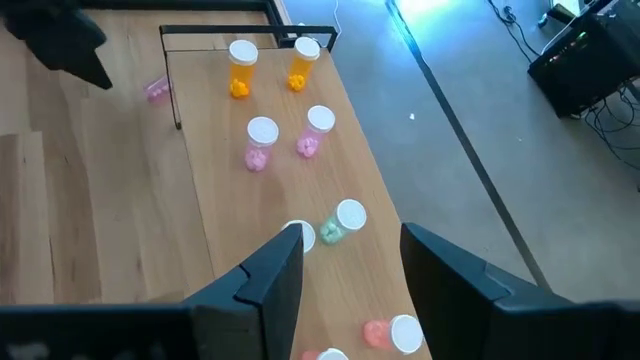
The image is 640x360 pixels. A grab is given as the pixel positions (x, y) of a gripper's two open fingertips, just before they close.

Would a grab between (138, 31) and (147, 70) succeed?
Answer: No

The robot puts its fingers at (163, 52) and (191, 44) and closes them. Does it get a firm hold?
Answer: No

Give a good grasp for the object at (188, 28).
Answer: [[176, 38], [186, 60]]

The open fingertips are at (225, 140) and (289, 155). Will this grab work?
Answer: Yes

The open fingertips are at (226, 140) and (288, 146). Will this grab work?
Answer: Yes

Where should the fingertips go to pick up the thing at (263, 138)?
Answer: [[233, 143], [282, 151]]

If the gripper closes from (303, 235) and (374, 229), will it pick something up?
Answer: Yes

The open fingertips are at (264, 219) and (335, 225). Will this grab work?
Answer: No

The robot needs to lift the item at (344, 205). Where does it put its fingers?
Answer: [[321, 205], [356, 246]]

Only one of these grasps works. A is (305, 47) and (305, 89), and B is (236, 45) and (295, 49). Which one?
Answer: A

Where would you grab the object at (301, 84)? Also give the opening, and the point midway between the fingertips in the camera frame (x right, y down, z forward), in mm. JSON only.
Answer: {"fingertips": [[280, 58], [320, 74]], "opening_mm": 47, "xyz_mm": [-29, -126, 360]}

